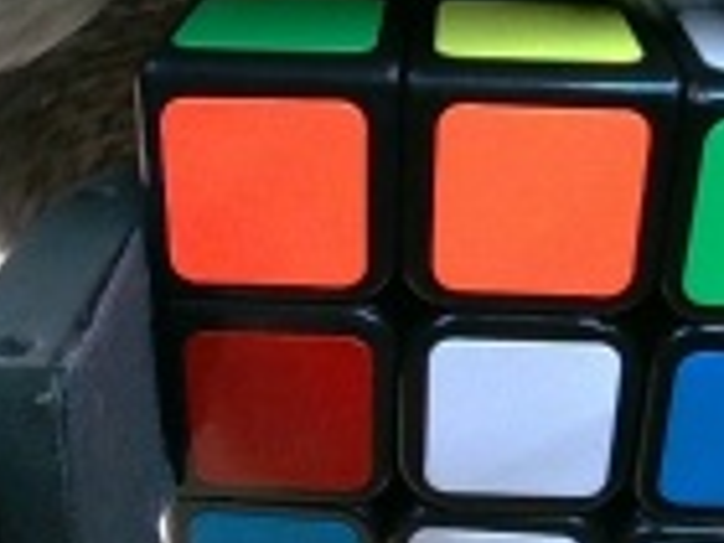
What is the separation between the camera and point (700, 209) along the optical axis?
8.0 cm

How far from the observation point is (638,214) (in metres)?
0.081

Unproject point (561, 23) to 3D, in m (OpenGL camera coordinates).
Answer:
(0.015, 0.019, -0.085)

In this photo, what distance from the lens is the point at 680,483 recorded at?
0.091 m

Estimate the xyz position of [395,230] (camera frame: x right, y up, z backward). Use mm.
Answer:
(3, 3, -84)

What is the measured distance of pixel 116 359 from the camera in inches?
3.16

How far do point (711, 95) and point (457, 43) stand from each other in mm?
18

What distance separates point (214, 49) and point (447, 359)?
1.16 inches

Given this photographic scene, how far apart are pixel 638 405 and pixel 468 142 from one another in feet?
0.086

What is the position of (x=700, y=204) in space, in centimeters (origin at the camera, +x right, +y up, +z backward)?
(2.4, 0.5, -8.0)

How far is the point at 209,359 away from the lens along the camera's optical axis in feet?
0.297

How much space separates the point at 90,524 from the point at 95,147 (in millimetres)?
61

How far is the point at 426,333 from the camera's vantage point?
0.287 feet

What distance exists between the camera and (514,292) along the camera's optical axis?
0.085 m

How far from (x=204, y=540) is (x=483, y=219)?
3.8 centimetres

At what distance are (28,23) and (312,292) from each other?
0.036 metres

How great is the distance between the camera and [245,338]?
8.9 centimetres

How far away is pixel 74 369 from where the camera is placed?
0.072m
